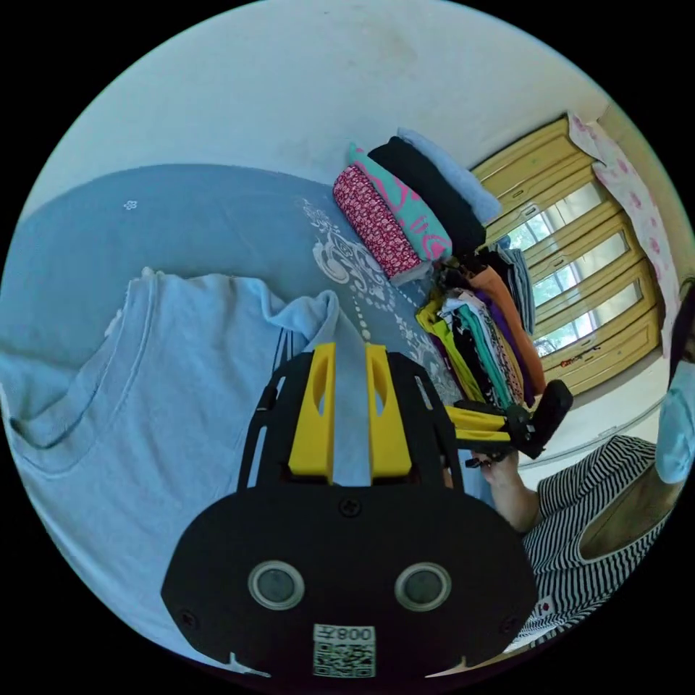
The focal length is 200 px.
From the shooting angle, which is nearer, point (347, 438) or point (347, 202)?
point (347, 438)

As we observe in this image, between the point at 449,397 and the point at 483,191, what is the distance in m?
0.61

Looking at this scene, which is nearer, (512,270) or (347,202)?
(347,202)

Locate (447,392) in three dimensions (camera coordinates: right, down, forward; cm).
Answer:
(29.6, 11.4, 56.8)

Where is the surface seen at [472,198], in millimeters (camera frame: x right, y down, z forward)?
(350, -442, 415)

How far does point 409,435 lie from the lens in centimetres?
7.3

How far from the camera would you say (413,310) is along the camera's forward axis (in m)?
0.62

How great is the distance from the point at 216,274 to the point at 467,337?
66.4cm

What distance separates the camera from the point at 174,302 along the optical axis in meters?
0.20

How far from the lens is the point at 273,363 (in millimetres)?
264

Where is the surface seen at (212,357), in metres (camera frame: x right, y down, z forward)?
(-0.167, 0.005, 0.216)

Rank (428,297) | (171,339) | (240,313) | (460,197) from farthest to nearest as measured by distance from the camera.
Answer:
(428,297), (460,197), (240,313), (171,339)

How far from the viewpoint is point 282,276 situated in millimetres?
331

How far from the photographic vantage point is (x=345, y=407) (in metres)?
0.30

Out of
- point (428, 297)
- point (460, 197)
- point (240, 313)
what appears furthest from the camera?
point (428, 297)

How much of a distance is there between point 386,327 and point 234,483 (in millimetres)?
420

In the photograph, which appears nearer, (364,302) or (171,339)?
(171,339)

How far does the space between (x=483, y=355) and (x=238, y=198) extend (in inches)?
30.92

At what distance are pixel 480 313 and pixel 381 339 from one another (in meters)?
0.36

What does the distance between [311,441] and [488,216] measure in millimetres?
685

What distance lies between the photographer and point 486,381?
583 millimetres

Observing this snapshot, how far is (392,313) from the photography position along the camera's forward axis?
522 mm

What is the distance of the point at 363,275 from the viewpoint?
1.670 feet
